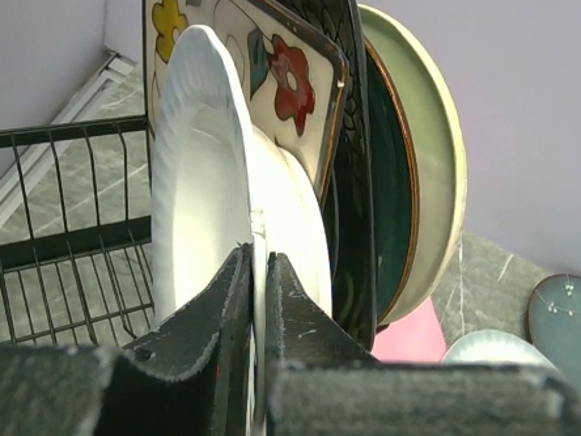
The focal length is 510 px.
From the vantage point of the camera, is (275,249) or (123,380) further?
(275,249)

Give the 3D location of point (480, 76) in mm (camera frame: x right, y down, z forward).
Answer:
(219, -163, 585)

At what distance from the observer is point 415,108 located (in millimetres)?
266

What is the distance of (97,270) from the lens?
546 mm

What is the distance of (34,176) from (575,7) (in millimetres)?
609

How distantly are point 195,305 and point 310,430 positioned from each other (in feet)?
0.236

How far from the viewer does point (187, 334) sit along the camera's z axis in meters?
0.085

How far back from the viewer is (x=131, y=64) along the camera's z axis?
0.715m

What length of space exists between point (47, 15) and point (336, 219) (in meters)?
0.458

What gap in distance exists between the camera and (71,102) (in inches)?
26.21

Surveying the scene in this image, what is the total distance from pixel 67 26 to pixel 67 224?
0.765ft

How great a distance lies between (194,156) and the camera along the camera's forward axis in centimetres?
24.2

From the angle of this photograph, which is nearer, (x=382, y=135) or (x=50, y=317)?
(x=382, y=135)

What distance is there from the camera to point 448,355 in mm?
612

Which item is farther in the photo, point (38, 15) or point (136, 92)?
point (136, 92)

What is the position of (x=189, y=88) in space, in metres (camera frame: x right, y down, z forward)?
(-0.043, -0.055, 0.216)

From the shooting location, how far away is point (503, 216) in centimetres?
74.0

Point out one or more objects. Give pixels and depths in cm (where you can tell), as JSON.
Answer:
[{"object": "round white plate", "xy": [202, 165], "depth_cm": 24.2}, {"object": "square black plate", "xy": [347, 145]}, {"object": "dark red-rimmed plate", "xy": [391, 178], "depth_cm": 24.5}, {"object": "cream-green plate", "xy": [433, 145], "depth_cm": 26.3}, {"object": "square cream floral plate", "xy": [247, 47], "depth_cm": 22.4}]
